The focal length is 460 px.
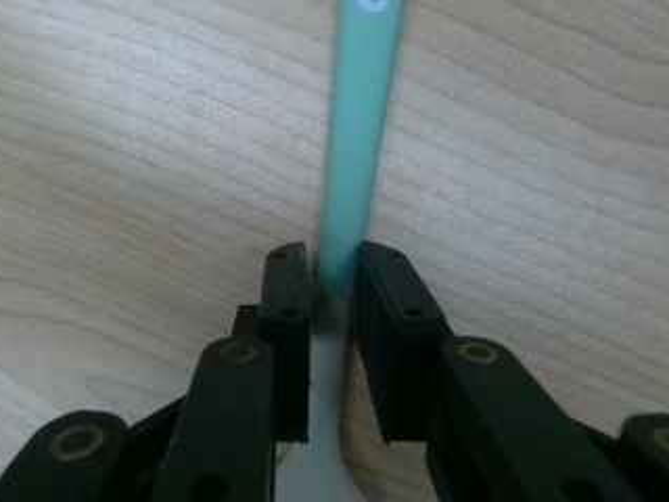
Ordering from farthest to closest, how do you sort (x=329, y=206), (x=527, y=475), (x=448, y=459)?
(x=329, y=206)
(x=448, y=459)
(x=527, y=475)

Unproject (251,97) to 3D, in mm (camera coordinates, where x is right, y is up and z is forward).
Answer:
(-20, 38, 110)

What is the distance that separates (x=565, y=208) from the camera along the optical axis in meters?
0.12

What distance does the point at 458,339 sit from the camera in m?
0.07

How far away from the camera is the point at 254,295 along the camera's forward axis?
0.368 ft

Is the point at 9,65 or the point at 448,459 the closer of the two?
the point at 448,459

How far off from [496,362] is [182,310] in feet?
0.25

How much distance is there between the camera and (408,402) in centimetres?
7.6

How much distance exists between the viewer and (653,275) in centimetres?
11.6

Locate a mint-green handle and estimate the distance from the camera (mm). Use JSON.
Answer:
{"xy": [358, 126], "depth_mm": 107}

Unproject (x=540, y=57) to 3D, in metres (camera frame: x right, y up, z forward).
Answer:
(0.049, 0.046, 0.113)

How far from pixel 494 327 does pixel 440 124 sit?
0.05 m

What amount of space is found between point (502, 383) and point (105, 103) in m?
0.11

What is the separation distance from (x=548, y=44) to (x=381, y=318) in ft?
0.27

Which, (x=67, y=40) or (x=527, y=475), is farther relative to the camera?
(x=67, y=40)

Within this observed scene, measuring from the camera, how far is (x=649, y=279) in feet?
0.38

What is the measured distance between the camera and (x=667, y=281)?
0.12 m

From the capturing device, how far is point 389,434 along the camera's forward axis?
79 mm
